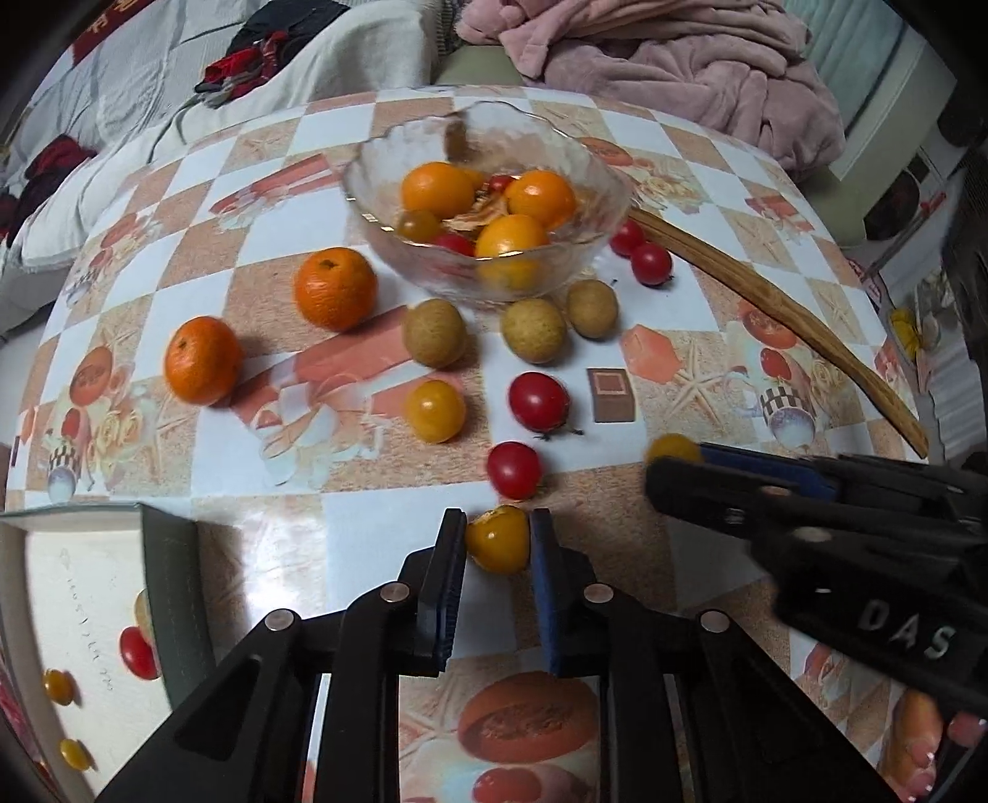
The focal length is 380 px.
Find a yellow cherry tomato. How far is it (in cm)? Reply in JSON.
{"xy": [498, 538], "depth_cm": 11.2}
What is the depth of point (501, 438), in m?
0.146
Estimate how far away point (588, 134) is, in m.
0.239
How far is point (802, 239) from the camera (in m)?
0.237
